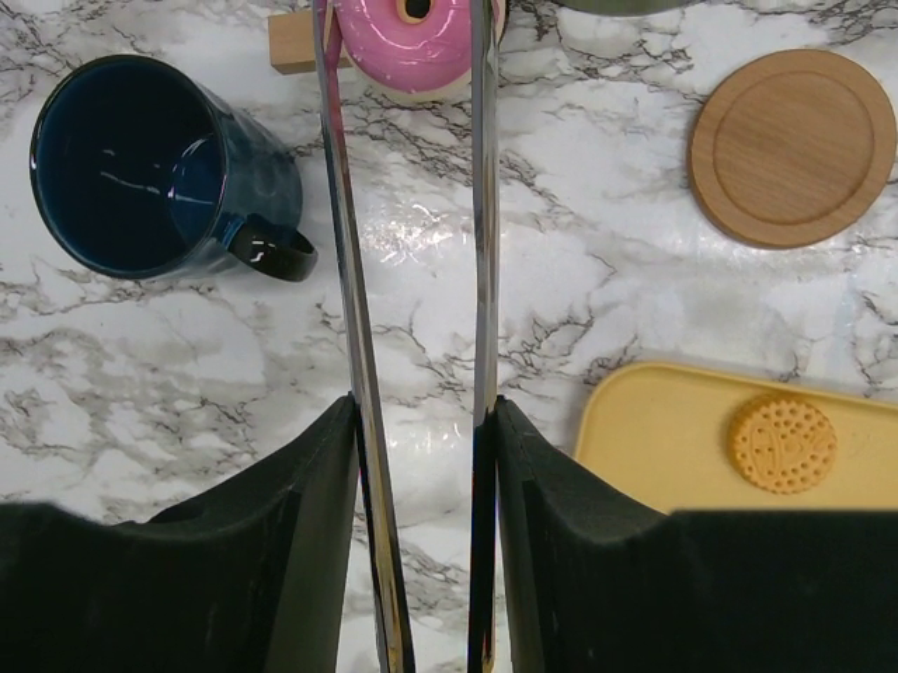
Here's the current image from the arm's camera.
**In the real world, how wide is the dark-blue mug at pixel (133, 168) in mm?**
79

**Which is farther out, the dark-blue mug at pixel (133, 168) or the pink doughnut at pixel (420, 49)?**
dark-blue mug

